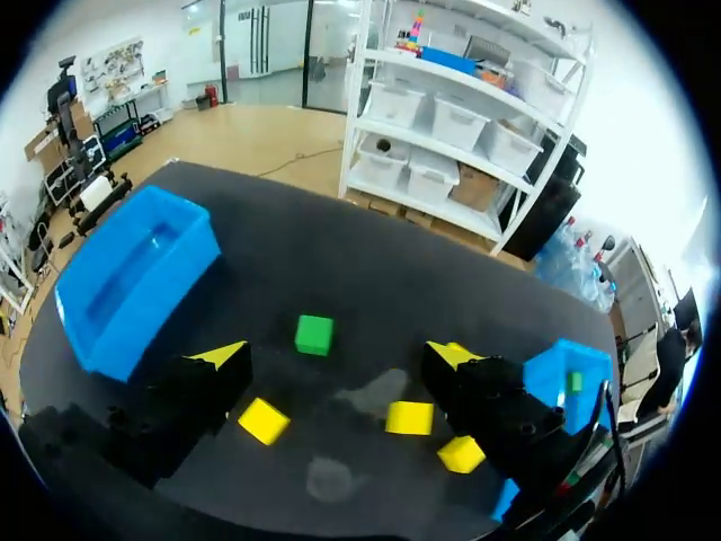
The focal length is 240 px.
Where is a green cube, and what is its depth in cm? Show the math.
Position in the image: (313, 333)
Edges: (297, 332), (331, 338)
Size in pixels = √((331 - 297)² + (338 - 332)²) = 35 px
Physical size ≈ 3.1 cm
Depth = focal length · physical size / size in pixels = 240 · 3.1 / 35 = 21.3 cm
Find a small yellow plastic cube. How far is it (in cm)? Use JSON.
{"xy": [466, 451], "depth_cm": 14.3}
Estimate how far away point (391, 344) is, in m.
0.236
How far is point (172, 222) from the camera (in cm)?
27.2
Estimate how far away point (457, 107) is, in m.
0.859
